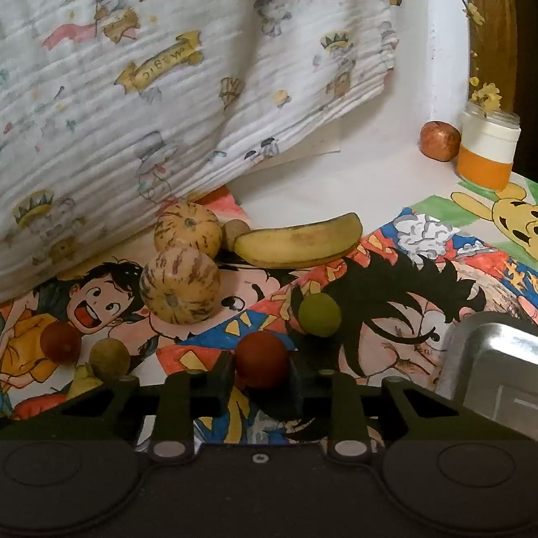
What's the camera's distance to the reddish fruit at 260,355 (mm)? About 141 mm
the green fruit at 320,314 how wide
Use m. About 0.026 m
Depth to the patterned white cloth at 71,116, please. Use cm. About 16.3 cm
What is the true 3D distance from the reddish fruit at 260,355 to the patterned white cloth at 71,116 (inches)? About 7.9 in
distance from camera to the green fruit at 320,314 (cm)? About 17.6 cm
